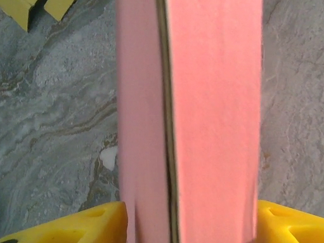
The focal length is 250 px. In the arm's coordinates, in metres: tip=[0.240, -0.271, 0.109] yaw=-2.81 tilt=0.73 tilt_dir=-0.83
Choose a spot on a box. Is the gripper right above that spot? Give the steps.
Box: at (189, 115)
Where the gripper would land: (229, 196)
Error right in the picture ~ 0.016 m, ignoring height (the point only appears left of the landing spot because of the viewpoint)
Error up in the picture ~ 0.027 m
Picture right, in the arm's axes = (cos(yaw), sin(yaw)) = (cos(-2.81), sin(-2.81)) = (-0.946, -0.326)
Picture up, in the arm's axes = (-sin(yaw), cos(yaw)) = (0.326, -0.946)
Move = error right * picture right + error up * picture up = 0.016 * (-0.946, -0.326) + 0.027 * (0.326, -0.946) = (-0.006, -0.031) m
Target = tip + move = (0.240, -0.271) + (-0.006, -0.031) = (0.234, -0.302) m
Distance to move = sqrt((-0.006)**2 + (-0.031)**2) = 0.032 m
Lined up (within 0.02 m)? 0.032 >= 0.02, so no
